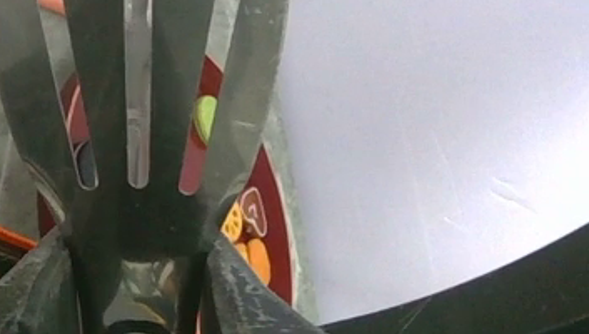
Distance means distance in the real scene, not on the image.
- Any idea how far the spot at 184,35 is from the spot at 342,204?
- around 704mm
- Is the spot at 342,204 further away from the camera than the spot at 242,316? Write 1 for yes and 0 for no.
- 1
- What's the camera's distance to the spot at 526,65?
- around 747mm
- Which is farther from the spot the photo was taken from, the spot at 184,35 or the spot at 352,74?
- the spot at 352,74
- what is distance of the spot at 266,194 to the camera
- around 654mm
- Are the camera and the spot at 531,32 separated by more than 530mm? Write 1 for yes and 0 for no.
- 1
